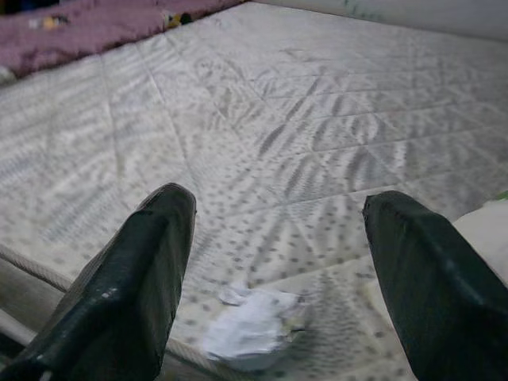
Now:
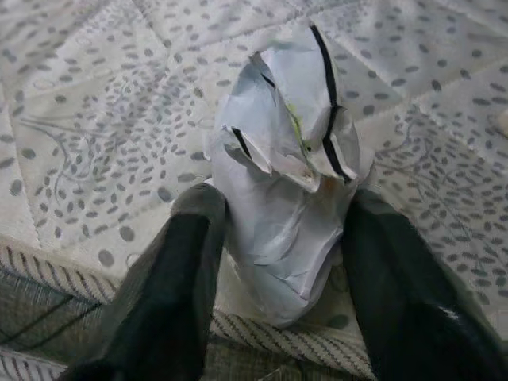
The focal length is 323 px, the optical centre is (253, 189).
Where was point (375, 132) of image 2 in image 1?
[300, 283]
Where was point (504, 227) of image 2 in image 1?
[344, 341]
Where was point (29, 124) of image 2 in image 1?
hidden
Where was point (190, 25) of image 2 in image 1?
[221, 202]
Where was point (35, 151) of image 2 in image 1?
hidden
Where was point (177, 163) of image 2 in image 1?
[203, 284]
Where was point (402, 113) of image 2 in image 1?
[317, 274]
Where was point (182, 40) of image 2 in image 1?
[215, 212]
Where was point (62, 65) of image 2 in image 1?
hidden
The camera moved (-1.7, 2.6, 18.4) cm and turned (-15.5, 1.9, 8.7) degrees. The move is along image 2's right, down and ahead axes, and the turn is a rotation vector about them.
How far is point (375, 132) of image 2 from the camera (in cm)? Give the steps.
In image 1: (300, 283)
Lens distortion: small
Without the rotation = (300, 283) rotated by (15.5, -1.9, -8.7) degrees = (294, 186)
Shift in x = 294 - 375 = -81 px
Pixels from centre = 294 - 253 = 41 px
Depth = (focal length × move right - pixels from centre × move ahead) / shift = (323 × (-1.7) - 41 × 18.4) / (-81) = (-549.1 - 754.4) / (-81) = -1303.5 / (-81) = 16.1 cm
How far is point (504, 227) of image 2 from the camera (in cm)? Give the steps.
In image 1: (344, 341)
Lens distortion: small
Without the rotation = (344, 341) rotated by (15.5, -1.9, -8.7) degrees = (340, 231)
Shift in x = 340 - 504 = -164 px
Pixels from centre = 340 - 253 = 87 px
Depth = (focal length × move right - pixels from centre × move ahead) / shift = (323 × (-1.7) - 87 × 18.4) / (-164) = (-549.1 - 1600.8) / (-164) = -2149.9 / (-164) = 13.1 cm
